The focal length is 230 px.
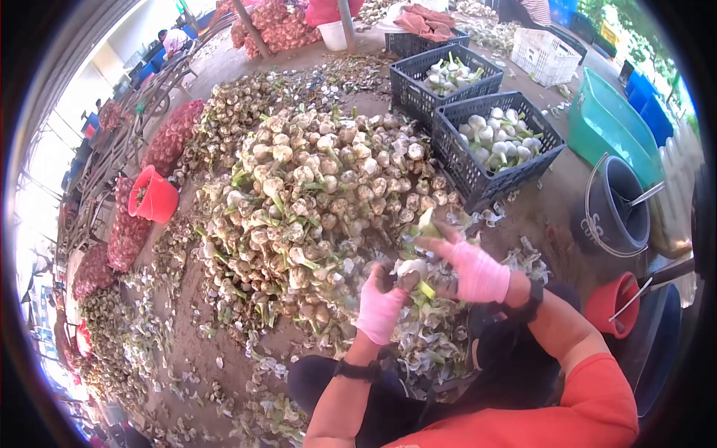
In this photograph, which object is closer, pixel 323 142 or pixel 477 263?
pixel 477 263

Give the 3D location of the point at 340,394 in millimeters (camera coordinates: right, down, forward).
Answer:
(-30, 251, 262)

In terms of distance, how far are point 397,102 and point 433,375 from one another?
42.05 inches

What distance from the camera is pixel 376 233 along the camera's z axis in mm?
763

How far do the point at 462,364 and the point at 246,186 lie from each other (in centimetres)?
92.6

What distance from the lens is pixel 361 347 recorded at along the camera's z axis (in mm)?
281

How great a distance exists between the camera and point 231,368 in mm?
662

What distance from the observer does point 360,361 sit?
27.4 cm

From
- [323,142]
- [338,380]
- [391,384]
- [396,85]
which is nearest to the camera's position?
[338,380]

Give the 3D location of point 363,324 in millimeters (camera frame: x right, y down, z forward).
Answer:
(4, 144, 296)

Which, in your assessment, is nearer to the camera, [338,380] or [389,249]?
[338,380]

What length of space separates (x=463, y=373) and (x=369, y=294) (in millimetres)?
543

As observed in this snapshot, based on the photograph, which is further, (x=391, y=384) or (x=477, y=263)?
(x=391, y=384)

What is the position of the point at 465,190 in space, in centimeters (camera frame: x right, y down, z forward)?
(35.0, -10.0, 70.6)

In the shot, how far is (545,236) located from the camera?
2.156 ft

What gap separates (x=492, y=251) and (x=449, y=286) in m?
0.50

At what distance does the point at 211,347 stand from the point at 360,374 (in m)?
0.82

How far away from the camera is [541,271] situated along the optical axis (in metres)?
0.60

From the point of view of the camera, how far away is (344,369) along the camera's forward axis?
0.876ft

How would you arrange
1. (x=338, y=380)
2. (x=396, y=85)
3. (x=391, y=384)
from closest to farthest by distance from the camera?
(x=338, y=380)
(x=391, y=384)
(x=396, y=85)

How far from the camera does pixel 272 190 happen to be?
61.7 centimetres

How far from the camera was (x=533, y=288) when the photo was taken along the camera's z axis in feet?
0.81

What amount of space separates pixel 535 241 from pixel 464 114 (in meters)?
0.53
